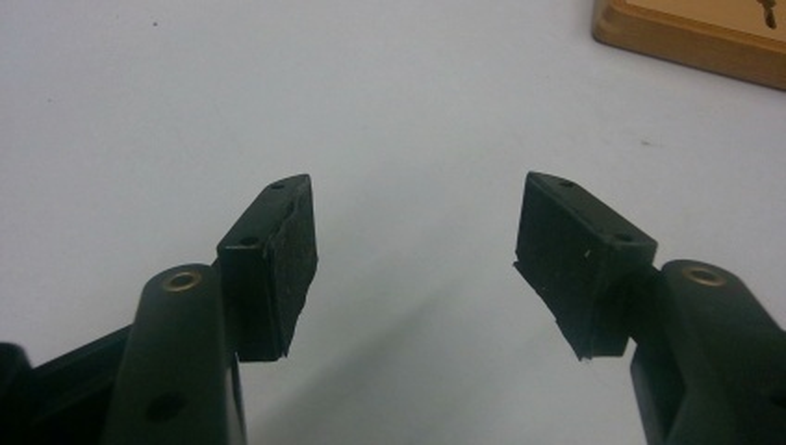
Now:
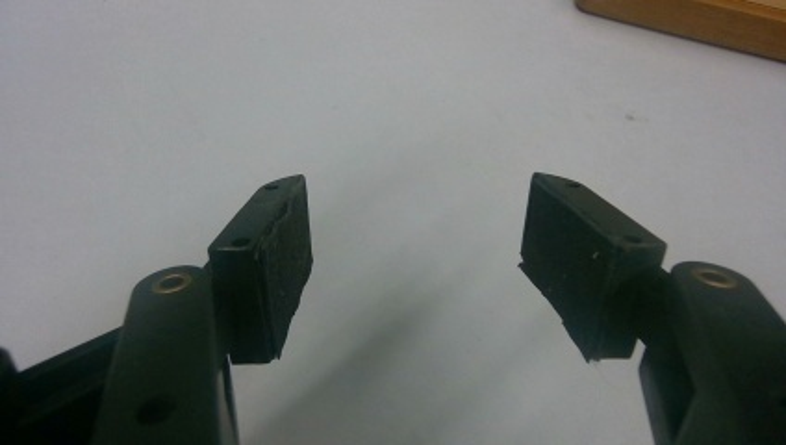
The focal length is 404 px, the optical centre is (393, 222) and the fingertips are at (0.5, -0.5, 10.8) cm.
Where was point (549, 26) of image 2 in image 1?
[567, 56]
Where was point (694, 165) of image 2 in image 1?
[706, 189]
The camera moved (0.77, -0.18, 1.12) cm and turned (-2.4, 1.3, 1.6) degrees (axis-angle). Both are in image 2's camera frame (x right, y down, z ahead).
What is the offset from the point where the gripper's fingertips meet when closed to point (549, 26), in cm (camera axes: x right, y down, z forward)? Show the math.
Match in image 1: (567, 56)
Lens distortion: small
Corrected for the turn = (567, 56) rotated by (2.4, -1.3, -1.6) degrees = (554, 33)
Parallax in y = 33 - 26 = 7 px, too small to triangulate
Estimated depth ≈ 21.9 cm
Right of the camera ≈ 8.6 cm
Down from the camera ≈ -10.7 cm
From the fingertips = (right, down, depth) - fingertips = (8.6, -10.7, 21.9) - (0.5, -0.5, 10.8) = (8.1, -10.2, 11.1) cm
Between the fingers? no
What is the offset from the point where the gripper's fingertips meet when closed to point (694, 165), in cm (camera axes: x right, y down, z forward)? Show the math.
Match in image 1: (706, 189)
Lens distortion: small
Corrected for the turn = (706, 189) rotated by (2.4, -1.3, -1.6) degrees = (692, 164)
Parallax in x = 692 - 694 = -2 px, too small to triangulate
Estimated depth ≈ 18.5 cm
Right of the camera ≈ 14.0 cm
Down from the camera ≈ -2.6 cm
From the fingertips = (right, down, depth) - fingertips = (14.0, -2.6, 18.5) - (0.5, -0.5, 10.8) = (13.5, -2.1, 7.7) cm
Between the fingers? no
